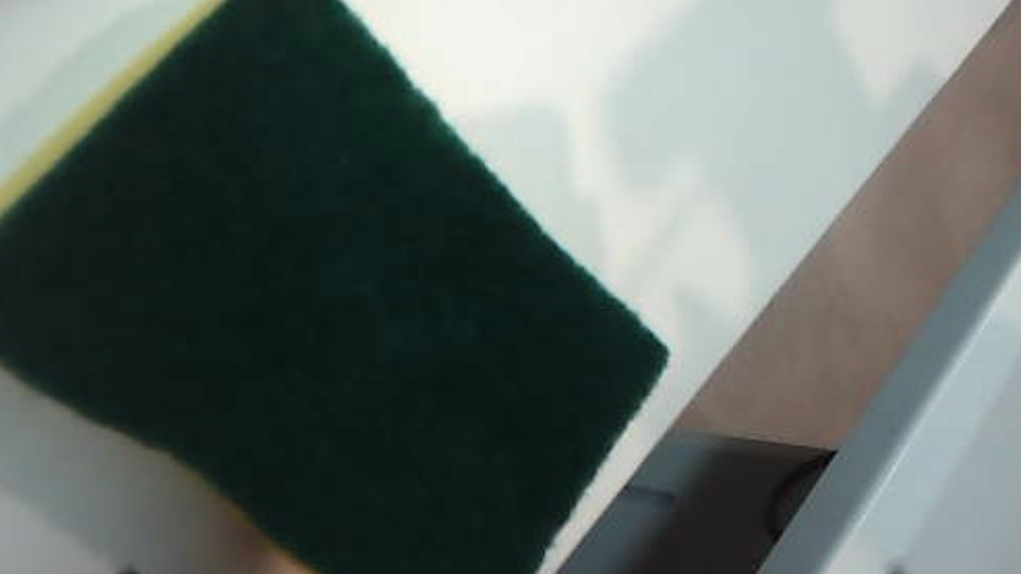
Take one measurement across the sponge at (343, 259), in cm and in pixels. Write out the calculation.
Physical size ≈ 6.3 cm
Endpoints: (198, 472), (440, 118)
Size in pixels = √((440 − 198)² + (472 − 118)²) = 429 px
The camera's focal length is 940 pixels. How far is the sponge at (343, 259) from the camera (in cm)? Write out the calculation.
Depth = focal length × physical size ÷ size in pixels = 940 × 6.3 ÷ 429 = 13.8 cm
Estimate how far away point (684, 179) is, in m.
0.23
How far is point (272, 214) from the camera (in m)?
0.14
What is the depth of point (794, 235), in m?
0.25
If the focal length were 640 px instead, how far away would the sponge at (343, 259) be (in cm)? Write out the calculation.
Depth = focal length × physical size ÷ size in pixels = 640 × 6.3 ÷ 429 = 9.4 cm
